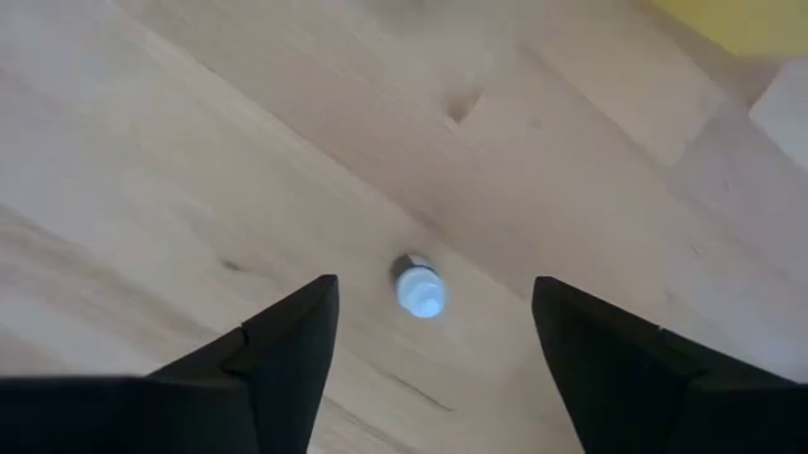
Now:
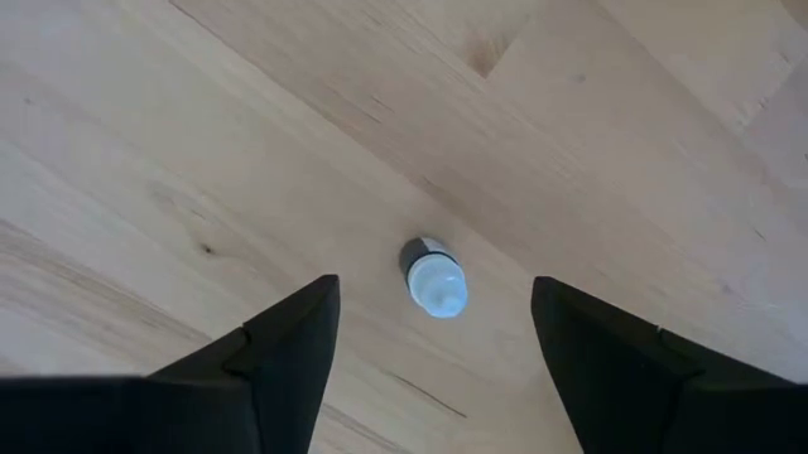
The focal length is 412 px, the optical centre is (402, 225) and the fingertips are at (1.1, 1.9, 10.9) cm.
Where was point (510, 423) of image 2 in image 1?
[491, 415]
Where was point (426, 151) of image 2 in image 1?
[410, 182]
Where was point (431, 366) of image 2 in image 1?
[417, 364]
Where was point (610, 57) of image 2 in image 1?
[561, 107]
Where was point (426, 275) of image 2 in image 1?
[411, 283]
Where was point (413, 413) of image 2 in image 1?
[403, 406]
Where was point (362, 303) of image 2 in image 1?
[357, 308]
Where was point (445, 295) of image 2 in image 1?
[427, 300]
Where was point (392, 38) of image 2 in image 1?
[382, 91]
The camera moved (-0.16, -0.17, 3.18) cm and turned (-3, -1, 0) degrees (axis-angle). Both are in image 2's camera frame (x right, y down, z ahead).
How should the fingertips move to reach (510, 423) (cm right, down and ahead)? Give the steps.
Match in image 1: (491, 415)
Lens distortion: small
Without the rotation = (491, 415) rotated by (3, 1, 0) degrees = (496, 390)
Disparity in y = 390 − 423 = -33 px
Pixels from centre = 390 − 225 = 165 px
Depth = (focal length × move down − pixels from centre × move ahead) / disparity = (412 × (-0.17) − 165 × 3.18) / (-33) = (-70.04 − 524.7) / (-33) = -594.74 / (-33) = 18.0 cm
Right of the camera = (x − centre x) × depth / focal length = (510 − 402) × 18.0 / 412 = 4.7 cm
Down from the camera = (y − centre y) × depth / focal length = (423 − 225) × 18.0 / 412 = 8.7 cm
From the fingertips = (right, down, depth) − fingertips = (4.7, 8.7, 18.0) − (1.1, 1.9, 10.9) = (3.6, 6.8, 7.1) cm
Would the fingertips close on that exact spot? no
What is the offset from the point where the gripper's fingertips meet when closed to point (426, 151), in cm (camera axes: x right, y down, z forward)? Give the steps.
Match in image 1: (410, 182)
Lens distortion: small
Without the rotation = (410, 182) rotated by (3, 1, 0) degrees = (417, 160)
Disparity in x = 417 − 426 = -9 px, too small to triangulate
Estimated depth ≈ 15.3 cm
Right of the camera = (x − centre x) × depth / focal length = (426 − 402) × 15.3 / 412 = 0.9 cm
Down from the camera = (y − centre y) × depth / focal length = (151 − 225) × 15.3 / 412 = -2.7 cm
From the fingertips = (right, down, depth) − fingertips = (0.9, -2.7, 15.3) − (1.1, 1.9, 10.9) = (-0.2, -4.6, 4.4) cm
Would the fingertips close on that exact spot? no
